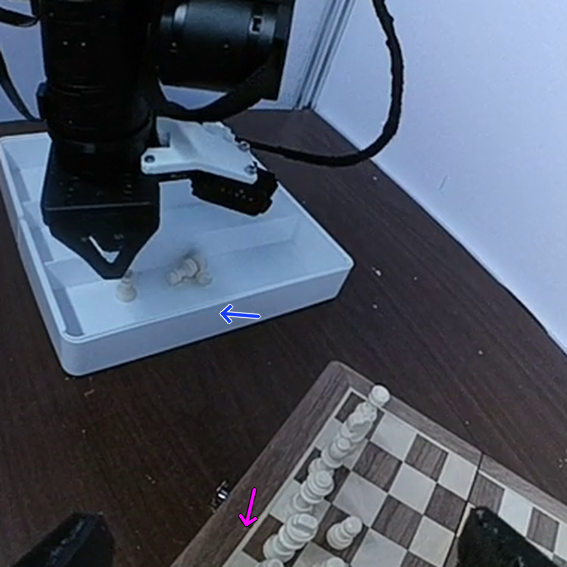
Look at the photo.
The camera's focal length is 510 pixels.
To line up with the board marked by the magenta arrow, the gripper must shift left.
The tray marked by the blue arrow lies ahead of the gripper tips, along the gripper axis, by 28.2 cm.
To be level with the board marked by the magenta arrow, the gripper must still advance 12.8 cm.
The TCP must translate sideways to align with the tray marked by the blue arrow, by 4.2 cm left.
